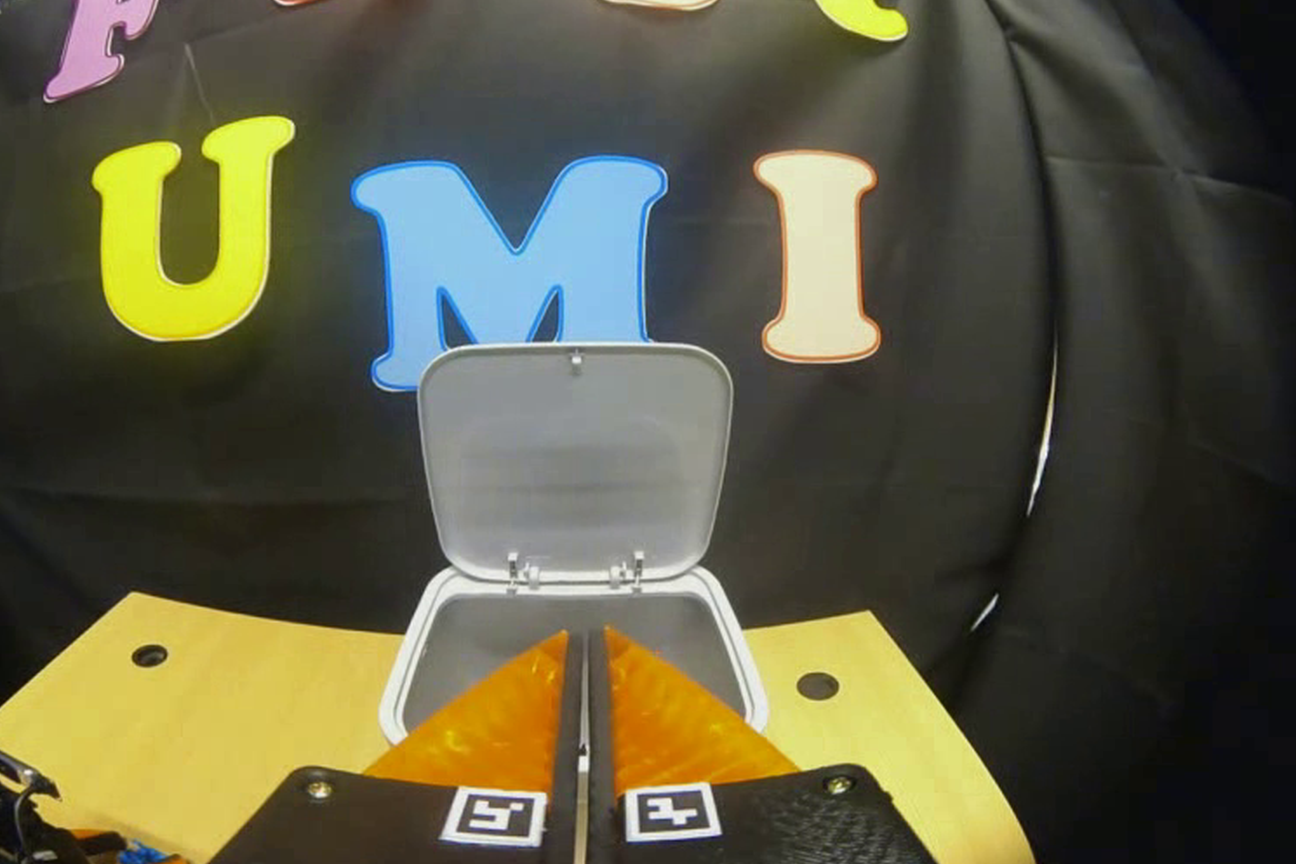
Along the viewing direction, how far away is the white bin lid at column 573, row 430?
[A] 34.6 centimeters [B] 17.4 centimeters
A

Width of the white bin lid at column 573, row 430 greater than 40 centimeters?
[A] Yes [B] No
B

